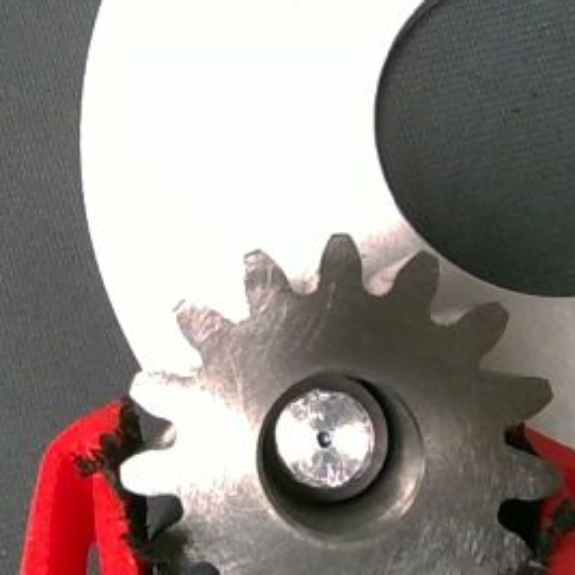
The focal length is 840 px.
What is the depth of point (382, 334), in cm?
7.9
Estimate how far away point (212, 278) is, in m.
0.12
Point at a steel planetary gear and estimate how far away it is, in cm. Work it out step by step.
Position in the image: (341, 468)
Endpoints: (184, 549), (479, 367)
Apparent span = sqrt((479 - 184)**2 + (549 - 367)**2) = 347 px
Physical span ~ 3.2 cm
Depth = focal length * physical span / apparent span = 840 * 3.2 / 347 = 7.7 cm
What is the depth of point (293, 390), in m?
0.08
